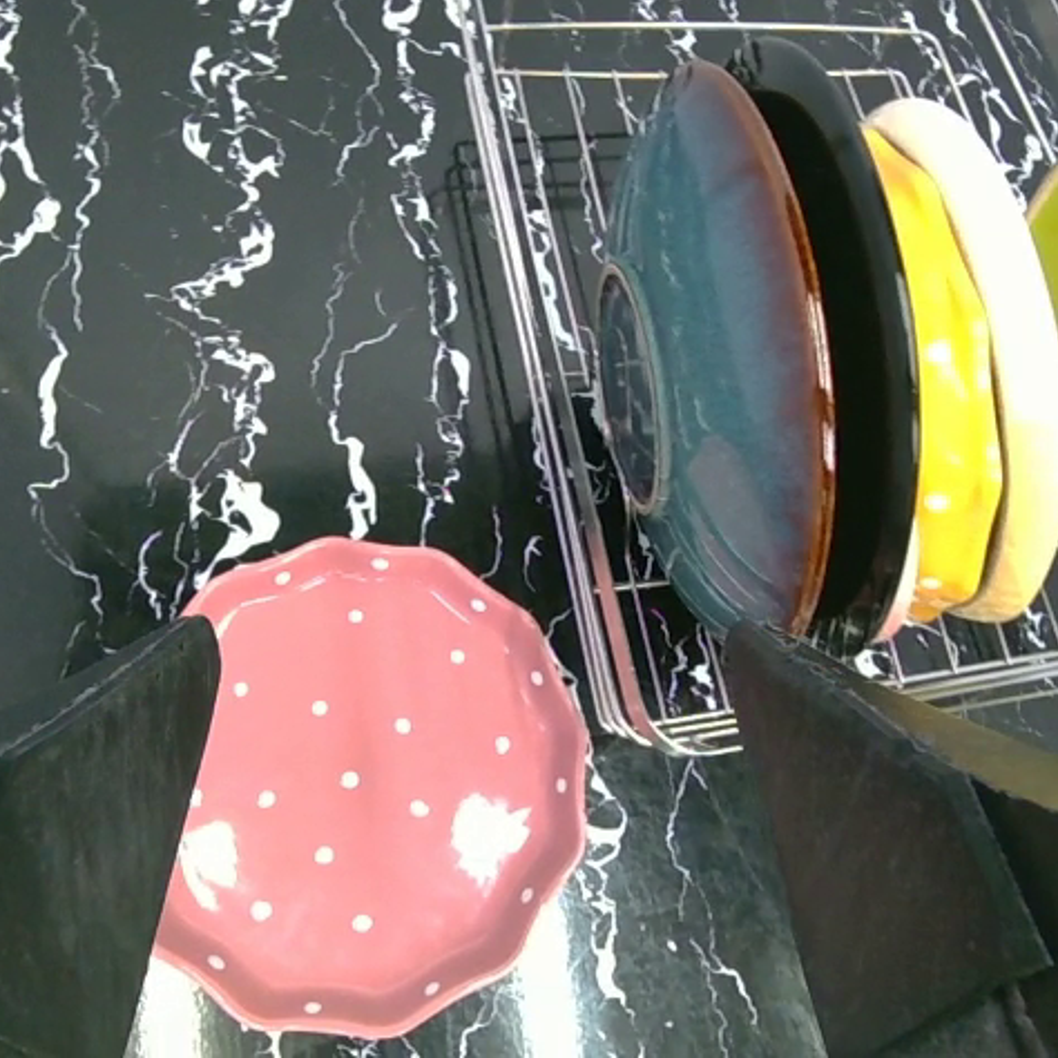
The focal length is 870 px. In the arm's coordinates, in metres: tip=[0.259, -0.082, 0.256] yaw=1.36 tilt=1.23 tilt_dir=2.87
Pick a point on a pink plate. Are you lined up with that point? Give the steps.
Pink plate: pixel (385, 824)
Going straight down, the gripper lands at: (395, 771)
Gap right in the image ≈ -0.004 m
Gap up in the image ≈ -0.021 m
Image right, in the arm's axes = (cos(yaw), sin(yaw)) = (cos(1.36), sin(1.36)) = (0.209, 0.978)
Image up, in the arm's axes = (-sin(yaw), cos(yaw)) = (-0.978, 0.209)
Move = gap right × image right + gap up × image up = -0.004 × (0.209, 0.978) + (-0.021) × (-0.978, 0.209) = (0.020, -0.008) m
Target = tip + move = (0.259, -0.082) + (0.020, -0.008) = (0.279, -0.090) m
Length of the move = √(0.020² + (-0.008)²) = 0.022 m
Lined up (within 0.02 m)? 0.022 ≥ 0.02, so no
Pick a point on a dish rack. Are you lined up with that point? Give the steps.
Dish rack: pixel (554, 121)
Going straight down, the gripper lands at: (395, 771)
Gap right in the image ≈ 0.077 m
Gap up in the image ≈ 0.372 m
Image right, in the arm's axes = (cos(yaw), sin(yaw)) = (cos(1.36), sin(1.36)) = (0.209, 0.978)
Image up, in the arm's axes = (-sin(yaw), cos(yaw)) = (-0.978, 0.209)
Move = gap right × image right + gap up × image up = 0.077 × (0.209, 0.978) + 0.372 × (-0.978, 0.209) = (-0.348, 0.153) m
Target = tip + move = (0.259, -0.082) + (-0.348, 0.153) = (-0.089, 0.071) m
Length of the move = √((-0.348)² + 0.153²) = 0.380 m
Lined up (within 0.02 m)? 0.380 ≥ 0.02, so no
